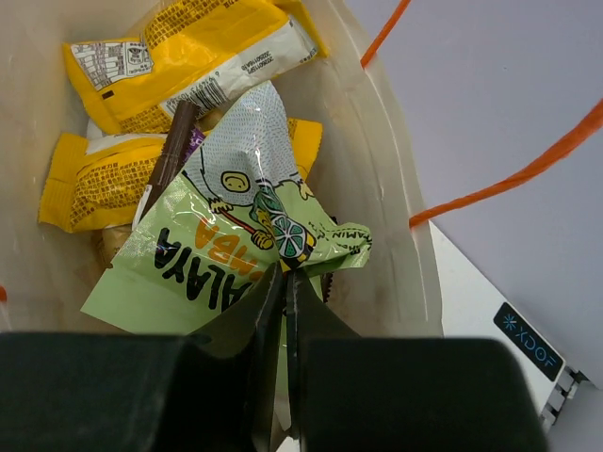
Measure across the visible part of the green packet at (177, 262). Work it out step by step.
Physical span ≈ 8.4 cm
Opposite edges: (97, 316), (302, 180)
Span in pixels = √((302 − 97)² + (316 − 180)²) = 246 px
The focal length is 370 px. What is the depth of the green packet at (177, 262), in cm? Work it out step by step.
Distance from the camera = focal length × physical span / span in pixels = 370 × 8.4 / 246 = 12.6 cm
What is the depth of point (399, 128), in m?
0.16
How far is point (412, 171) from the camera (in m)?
0.16
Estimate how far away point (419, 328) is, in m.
0.14
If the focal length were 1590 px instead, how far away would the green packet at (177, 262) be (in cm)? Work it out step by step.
Distance from the camera = focal length × physical span / span in pixels = 1590 × 8.4 / 246 = 54.3 cm
